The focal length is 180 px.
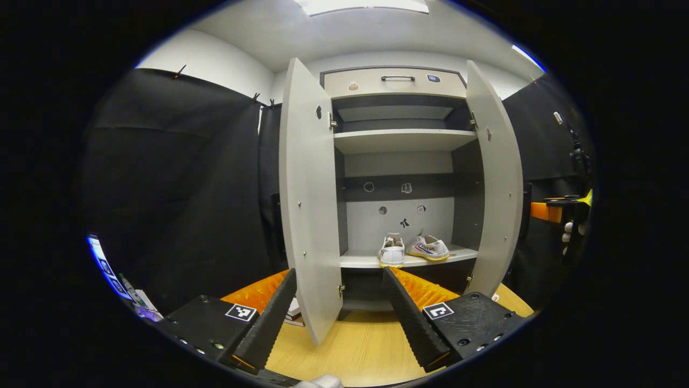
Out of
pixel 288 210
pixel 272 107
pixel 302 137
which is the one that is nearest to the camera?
pixel 288 210

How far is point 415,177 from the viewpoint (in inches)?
27.02

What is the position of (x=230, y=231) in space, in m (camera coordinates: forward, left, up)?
(0.786, 0.624, -0.224)

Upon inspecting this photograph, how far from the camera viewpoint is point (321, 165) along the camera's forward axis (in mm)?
378

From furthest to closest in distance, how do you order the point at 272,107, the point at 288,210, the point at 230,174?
1. the point at 272,107
2. the point at 230,174
3. the point at 288,210

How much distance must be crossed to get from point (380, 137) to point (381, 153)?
8.50 inches

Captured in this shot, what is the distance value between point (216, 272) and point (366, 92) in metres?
1.157

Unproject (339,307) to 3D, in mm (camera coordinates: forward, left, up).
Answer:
(456, 12, -417)

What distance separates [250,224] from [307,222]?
79.5 cm

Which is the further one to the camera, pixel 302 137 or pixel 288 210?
pixel 302 137

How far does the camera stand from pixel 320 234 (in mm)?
349

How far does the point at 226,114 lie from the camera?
28.64 inches

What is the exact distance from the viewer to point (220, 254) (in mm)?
706

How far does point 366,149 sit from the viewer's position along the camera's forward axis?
64.8 centimetres

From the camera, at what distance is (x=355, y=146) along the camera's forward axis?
604 millimetres

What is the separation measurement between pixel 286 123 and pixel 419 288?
27.9 cm

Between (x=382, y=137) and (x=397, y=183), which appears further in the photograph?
(x=397, y=183)

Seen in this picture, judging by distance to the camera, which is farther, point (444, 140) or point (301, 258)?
point (444, 140)

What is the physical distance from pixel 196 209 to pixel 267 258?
22.74 inches

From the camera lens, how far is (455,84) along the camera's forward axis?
39.0cm

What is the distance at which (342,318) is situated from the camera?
1.708 feet

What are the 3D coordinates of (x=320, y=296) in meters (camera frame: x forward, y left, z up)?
(0.318, 0.052, -0.251)

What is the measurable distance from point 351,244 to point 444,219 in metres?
0.443
